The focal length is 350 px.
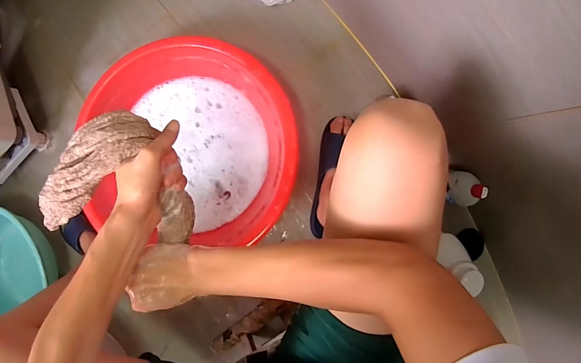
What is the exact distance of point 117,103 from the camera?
0.704 m

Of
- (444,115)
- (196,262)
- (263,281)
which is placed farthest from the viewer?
(444,115)

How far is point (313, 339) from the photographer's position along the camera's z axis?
41.1 centimetres

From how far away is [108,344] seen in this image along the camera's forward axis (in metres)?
0.779

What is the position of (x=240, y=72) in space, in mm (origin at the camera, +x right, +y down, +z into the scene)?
(-93, -215, 666)

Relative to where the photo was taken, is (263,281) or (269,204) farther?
(269,204)

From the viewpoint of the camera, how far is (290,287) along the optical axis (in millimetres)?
300

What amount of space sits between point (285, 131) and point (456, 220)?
1.481 ft

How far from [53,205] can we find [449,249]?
24.27 inches

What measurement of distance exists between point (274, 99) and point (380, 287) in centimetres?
46.3

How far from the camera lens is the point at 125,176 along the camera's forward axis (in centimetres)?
33.2

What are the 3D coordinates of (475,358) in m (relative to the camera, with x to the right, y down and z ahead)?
(0.117, 0.103, 0.175)

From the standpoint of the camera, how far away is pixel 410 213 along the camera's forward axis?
29.1 centimetres

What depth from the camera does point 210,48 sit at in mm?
633

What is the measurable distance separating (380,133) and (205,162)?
1.753 ft

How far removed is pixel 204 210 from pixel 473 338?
2.101 ft

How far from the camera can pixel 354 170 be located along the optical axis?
0.305 metres

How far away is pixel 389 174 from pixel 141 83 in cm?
61.4

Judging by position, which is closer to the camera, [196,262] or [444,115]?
[196,262]

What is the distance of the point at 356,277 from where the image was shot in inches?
10.60

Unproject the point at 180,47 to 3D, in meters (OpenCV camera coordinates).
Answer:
(-0.206, -0.264, 0.628)

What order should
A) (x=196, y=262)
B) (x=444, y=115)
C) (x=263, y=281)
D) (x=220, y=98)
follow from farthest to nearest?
(x=220, y=98)
(x=444, y=115)
(x=196, y=262)
(x=263, y=281)

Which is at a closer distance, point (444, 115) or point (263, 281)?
point (263, 281)
